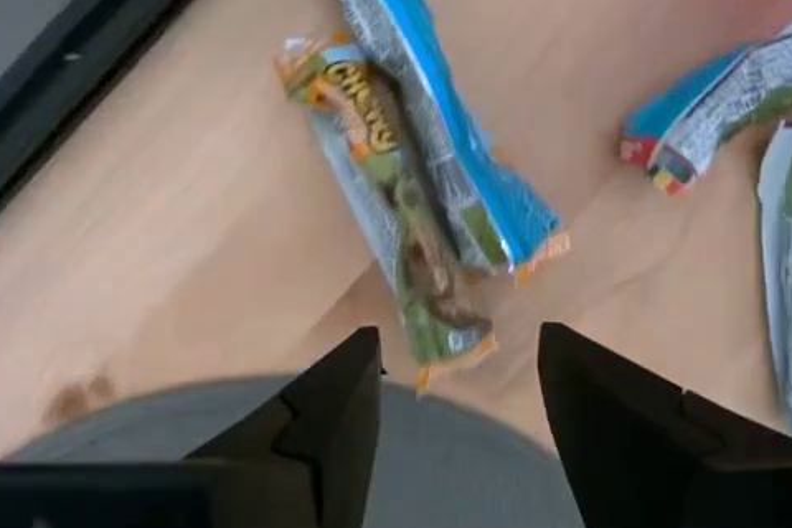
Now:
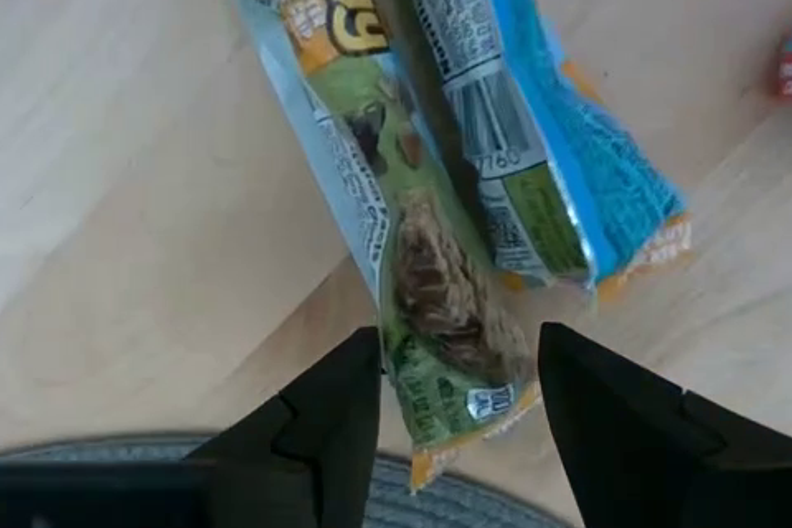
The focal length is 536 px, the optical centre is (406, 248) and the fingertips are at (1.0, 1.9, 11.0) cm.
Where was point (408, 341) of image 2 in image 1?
[412, 304]
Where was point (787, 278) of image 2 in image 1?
[642, 268]
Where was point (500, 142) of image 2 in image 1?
[457, 193]
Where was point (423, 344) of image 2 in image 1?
[421, 305]
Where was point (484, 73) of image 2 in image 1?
[445, 159]
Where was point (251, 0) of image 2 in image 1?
[324, 123]
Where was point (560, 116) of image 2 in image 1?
[487, 178]
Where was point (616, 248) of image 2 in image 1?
[521, 247]
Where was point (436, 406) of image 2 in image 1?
[430, 341]
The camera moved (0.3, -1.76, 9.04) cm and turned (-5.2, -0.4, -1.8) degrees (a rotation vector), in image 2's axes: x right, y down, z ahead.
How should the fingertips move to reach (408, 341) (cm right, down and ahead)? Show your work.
Same point in image 1: (412, 304)
Lens distortion: small
Without the rotation = (412, 304) rotated by (5.2, 0.4, 1.8) degrees = (415, 255)
Disparity in y = 255 − 341 = -86 px
Pixels from centre = 255 − 248 = 7 px
Depth = (focal length × move down − pixels from centre × move ahead) / disparity = (536 × (-1.76) − 7 × 9.04) / (-86) = (-943.36 − 63.28) / (-86) = -1006.64 / (-86) = 11.7 cm
Right of the camera = (x − centre x) × depth / focal length = (408 − 406) × 11.7 / 536 = 0.0 cm
Down from the camera = (y − centre y) × depth / focal length = (341 − 248) × 11.7 / 536 = 2.0 cm
From the fingertips = (right, down, depth) − fingertips = (0.0, 2.0, 11.7) − (1.0, 1.9, 11.0) = (-1.0, 0.1, 0.7) cm
Between the fingers? maybe
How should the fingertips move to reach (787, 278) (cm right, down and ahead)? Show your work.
Same point in image 1: (642, 268)
Lens distortion: small
Without the rotation = (642, 268) rotated by (5.2, 0.4, 1.8) degrees = (647, 227)
Disparity in x = 647 − 787 = -140 px
Pixels from centre = 647 − 406 = 241 px
Depth = (focal length × move right − pixels from centre × move ahead) / disparity = (536 × 0.3 − 241 × 9.04) / (-140) = (160.8 − 2178.64) / (-140) = -2017.84 / (-140) = 14.4 cm
Right of the camera ≈ 10.4 cm
Down from the camera ≈ 0.8 cm
From the fingertips = (right, down, depth) − fingertips = (10.4, 0.8, 14.4) − (1.0, 1.9, 11.0) = (9.4, -1.1, 3.4) cm
Between the fingers? no
